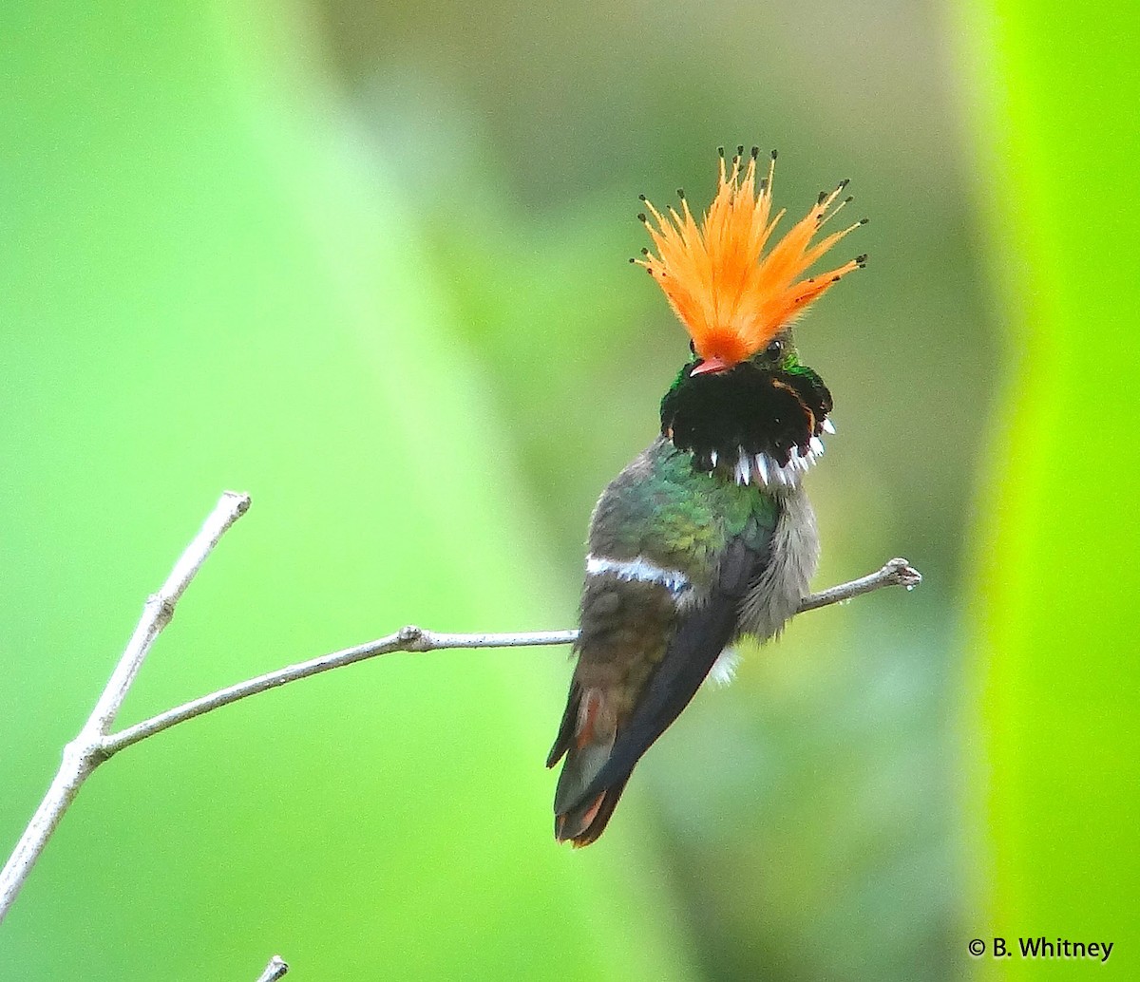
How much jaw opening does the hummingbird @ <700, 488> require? about 0.021 metres
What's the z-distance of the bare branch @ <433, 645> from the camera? about 0.194 metres
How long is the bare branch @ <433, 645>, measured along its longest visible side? about 0.082 metres
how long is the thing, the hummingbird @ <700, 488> about 0.077 metres
